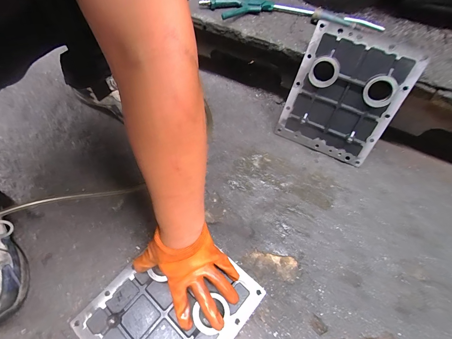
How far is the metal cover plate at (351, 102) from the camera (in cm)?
56.0
